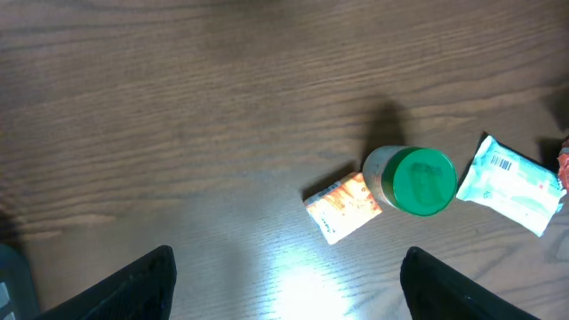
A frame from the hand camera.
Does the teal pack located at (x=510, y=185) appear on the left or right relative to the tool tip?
right
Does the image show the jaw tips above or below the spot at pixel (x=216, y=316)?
above
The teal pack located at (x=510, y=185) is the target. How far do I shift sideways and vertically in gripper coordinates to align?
right 27.5 cm, down 11.0 cm
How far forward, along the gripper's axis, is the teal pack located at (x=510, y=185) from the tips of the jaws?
roughly 23.2 cm
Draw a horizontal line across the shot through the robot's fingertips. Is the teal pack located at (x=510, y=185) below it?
no
